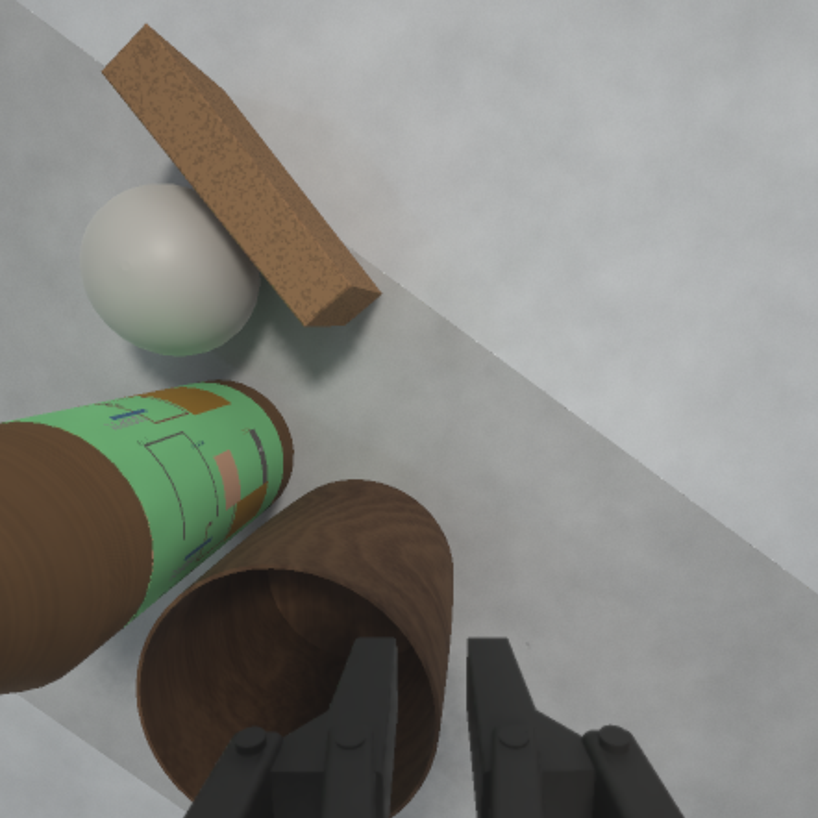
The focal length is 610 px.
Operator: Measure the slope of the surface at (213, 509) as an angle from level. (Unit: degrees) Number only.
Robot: 90
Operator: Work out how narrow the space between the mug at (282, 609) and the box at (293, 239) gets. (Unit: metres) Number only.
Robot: 0.07
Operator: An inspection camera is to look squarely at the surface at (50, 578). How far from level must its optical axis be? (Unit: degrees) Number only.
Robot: 28
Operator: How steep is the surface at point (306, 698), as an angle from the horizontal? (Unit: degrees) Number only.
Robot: 88
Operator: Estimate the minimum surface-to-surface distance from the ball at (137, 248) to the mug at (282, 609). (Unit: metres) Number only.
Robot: 0.07
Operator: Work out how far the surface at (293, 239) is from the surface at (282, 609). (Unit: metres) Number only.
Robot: 0.18
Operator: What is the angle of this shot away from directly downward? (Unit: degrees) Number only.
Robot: 11
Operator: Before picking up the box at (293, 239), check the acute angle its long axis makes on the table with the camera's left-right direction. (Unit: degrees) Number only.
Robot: 51
